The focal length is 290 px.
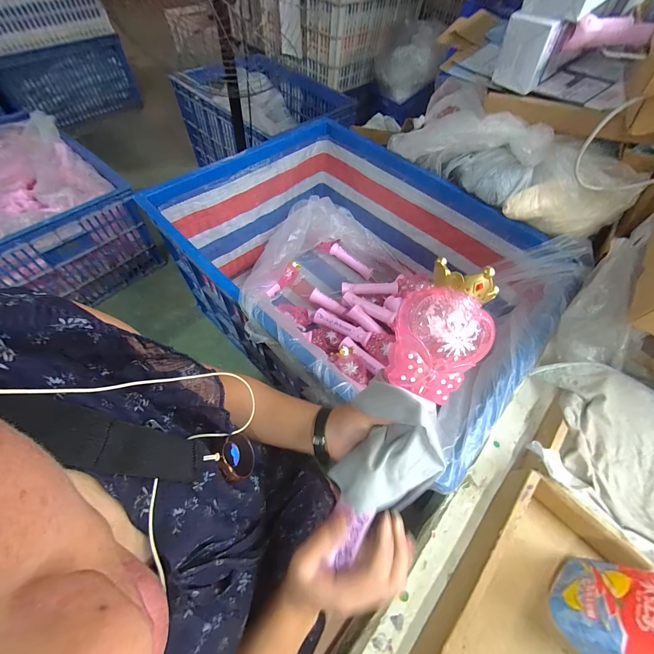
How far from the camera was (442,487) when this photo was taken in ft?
1.254

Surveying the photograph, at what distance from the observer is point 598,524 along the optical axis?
35.9cm

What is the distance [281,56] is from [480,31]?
4.582ft

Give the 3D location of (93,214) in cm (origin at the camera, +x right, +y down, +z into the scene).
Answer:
(-86.2, -41.5, 107.6)

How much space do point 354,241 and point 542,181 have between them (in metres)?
0.552

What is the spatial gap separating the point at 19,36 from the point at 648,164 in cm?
271.6

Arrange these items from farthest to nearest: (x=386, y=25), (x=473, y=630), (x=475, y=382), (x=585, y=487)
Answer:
(x=386, y=25) → (x=475, y=382) → (x=585, y=487) → (x=473, y=630)

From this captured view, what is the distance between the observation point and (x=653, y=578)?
28.3cm

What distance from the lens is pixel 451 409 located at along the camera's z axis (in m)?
0.465

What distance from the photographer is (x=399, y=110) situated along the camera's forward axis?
5.719ft

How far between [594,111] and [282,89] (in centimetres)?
173.7

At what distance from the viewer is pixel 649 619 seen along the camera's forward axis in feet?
0.844

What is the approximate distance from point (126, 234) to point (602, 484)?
5.214ft

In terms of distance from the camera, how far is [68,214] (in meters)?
1.058

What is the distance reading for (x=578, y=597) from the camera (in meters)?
0.320

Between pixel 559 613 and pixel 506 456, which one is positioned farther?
pixel 506 456

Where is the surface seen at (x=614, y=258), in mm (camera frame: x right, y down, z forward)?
(474, -113, 480)

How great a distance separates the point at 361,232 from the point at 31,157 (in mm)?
1414

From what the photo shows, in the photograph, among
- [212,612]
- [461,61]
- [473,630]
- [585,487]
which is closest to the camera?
[212,612]

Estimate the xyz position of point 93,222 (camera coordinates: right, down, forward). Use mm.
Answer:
(-877, -391, 1094)

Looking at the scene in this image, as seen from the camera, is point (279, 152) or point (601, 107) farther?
point (279, 152)

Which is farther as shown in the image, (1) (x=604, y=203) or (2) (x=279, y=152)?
(2) (x=279, y=152)

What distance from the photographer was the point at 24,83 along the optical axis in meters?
1.652
